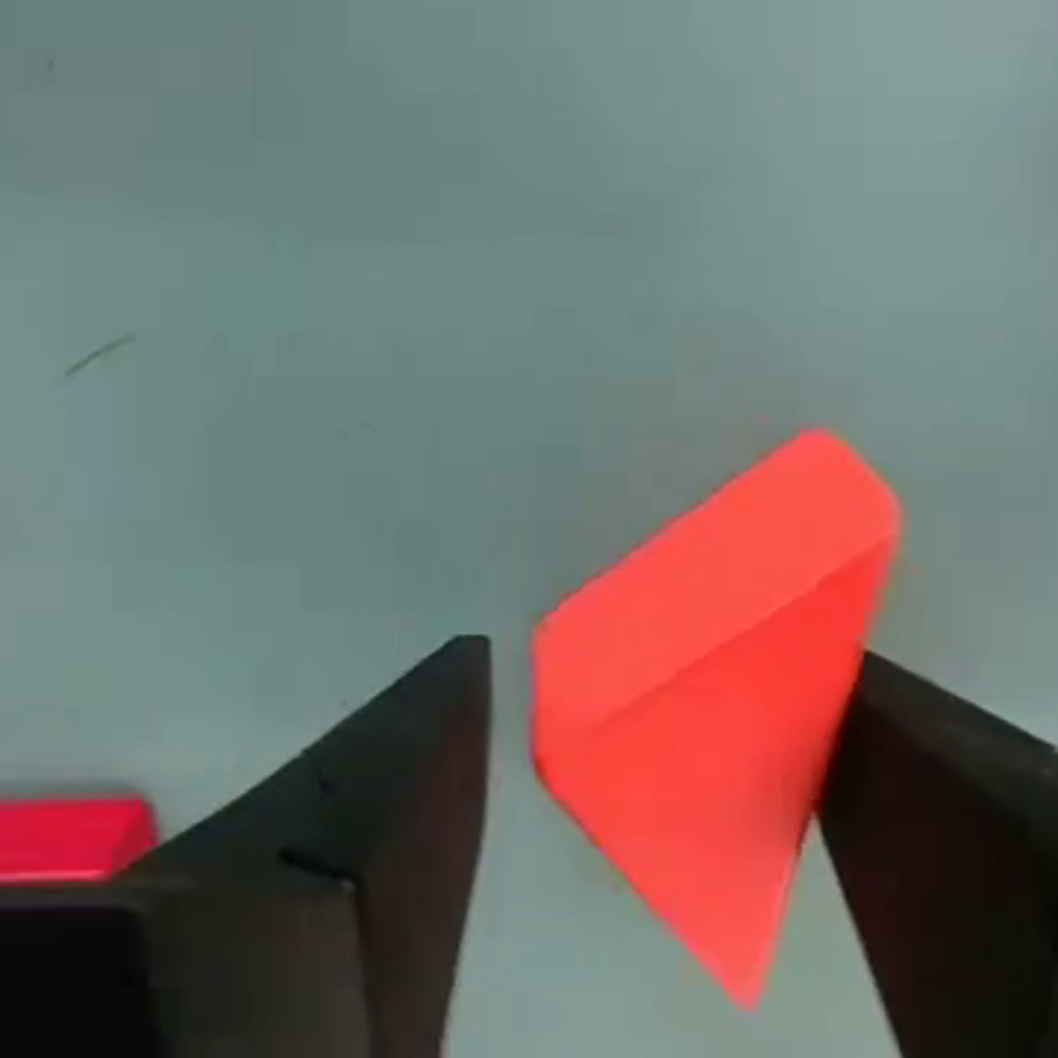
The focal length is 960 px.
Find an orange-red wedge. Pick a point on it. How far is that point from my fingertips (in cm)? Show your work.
Where the fingertips would meet: at (671, 685), depth ≈ 10.9 cm
Orange-red wedge: at (715, 692), depth ≈ 8.0 cm
Ahead = object depth - fingertip depth = 8.0 - 10.9 = -2.9 cm
Right of the fingertips ≈ 0.1 cm
Down from the fingertips ≈ -0.4 cm
Total distance = √(ahead² + right² + down²) = √((-2.9)² + 0.1² + (-0.4)²) = 2.9 cm
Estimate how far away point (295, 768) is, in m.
0.072
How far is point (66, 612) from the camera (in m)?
0.122
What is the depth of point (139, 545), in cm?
12.0
